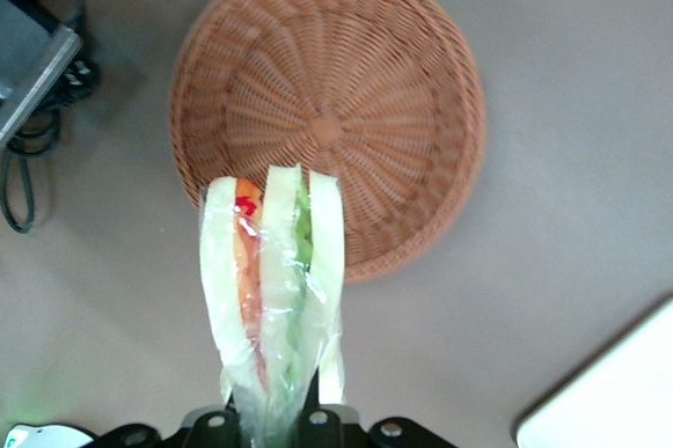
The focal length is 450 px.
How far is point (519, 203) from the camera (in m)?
0.455
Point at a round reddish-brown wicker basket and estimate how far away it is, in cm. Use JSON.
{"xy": [322, 64], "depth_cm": 43.7}
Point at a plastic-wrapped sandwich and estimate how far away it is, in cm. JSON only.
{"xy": [271, 245], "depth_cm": 13.2}
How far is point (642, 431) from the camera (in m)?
0.502
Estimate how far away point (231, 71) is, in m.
0.447
